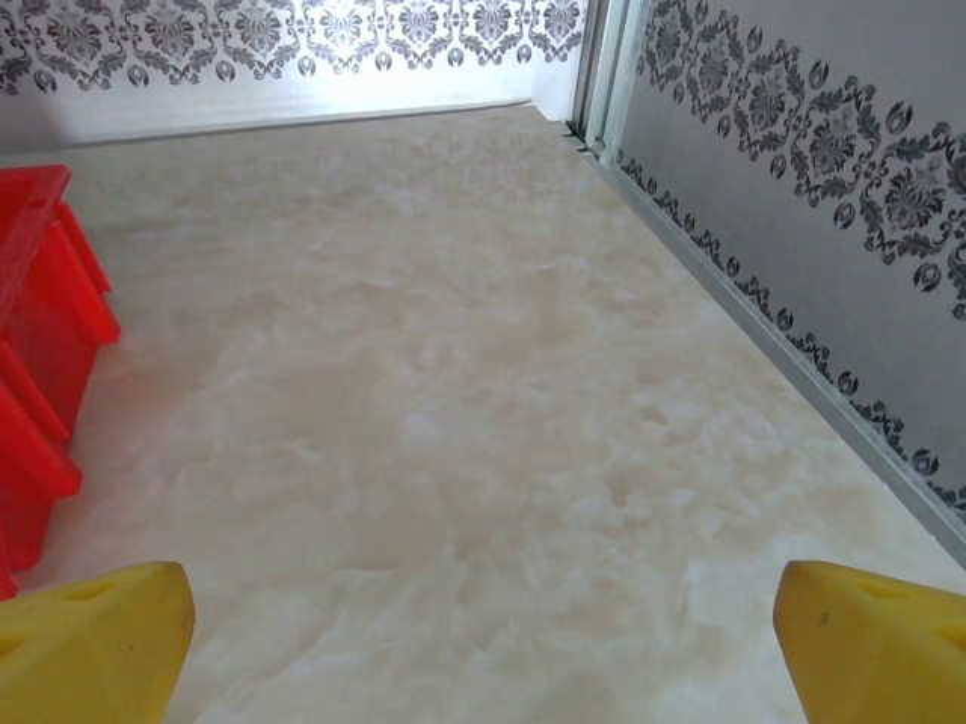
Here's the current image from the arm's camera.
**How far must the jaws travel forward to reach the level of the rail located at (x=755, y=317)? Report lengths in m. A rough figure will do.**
0.32 metres

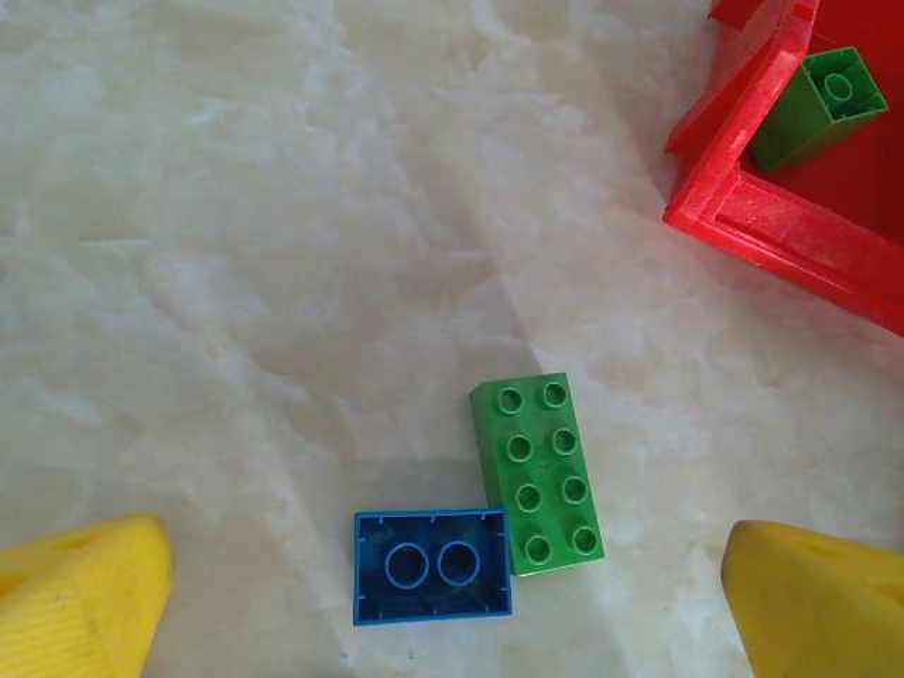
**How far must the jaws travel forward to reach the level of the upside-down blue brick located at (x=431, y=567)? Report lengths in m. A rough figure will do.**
0.05 metres

